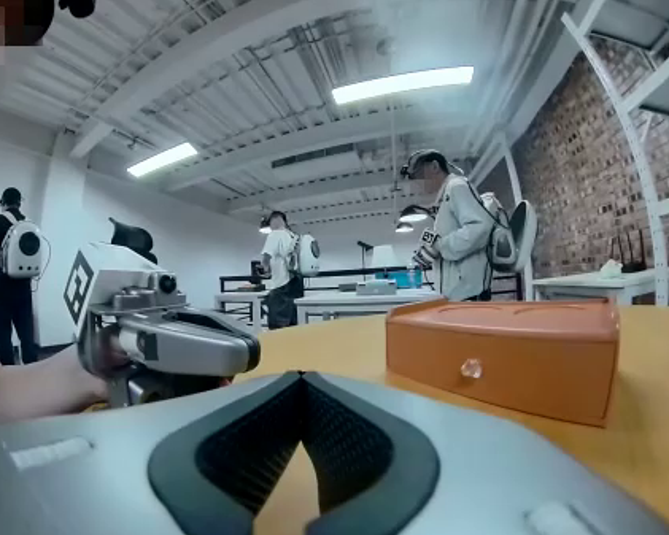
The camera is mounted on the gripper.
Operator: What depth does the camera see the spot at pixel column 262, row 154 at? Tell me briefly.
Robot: 3.4 m, roughly.
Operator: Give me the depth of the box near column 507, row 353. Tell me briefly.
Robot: 0.2 m, roughly.
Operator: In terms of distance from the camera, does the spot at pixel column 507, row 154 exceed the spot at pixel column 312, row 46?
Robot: yes
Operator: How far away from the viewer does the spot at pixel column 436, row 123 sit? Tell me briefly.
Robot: I'd say 3.0 m.
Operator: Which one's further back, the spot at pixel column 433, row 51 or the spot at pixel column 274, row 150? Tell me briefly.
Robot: Farther: the spot at pixel column 274, row 150
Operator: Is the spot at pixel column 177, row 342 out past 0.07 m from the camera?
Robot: yes
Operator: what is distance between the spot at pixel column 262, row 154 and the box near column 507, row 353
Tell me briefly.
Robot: My estimate is 3.9 m.
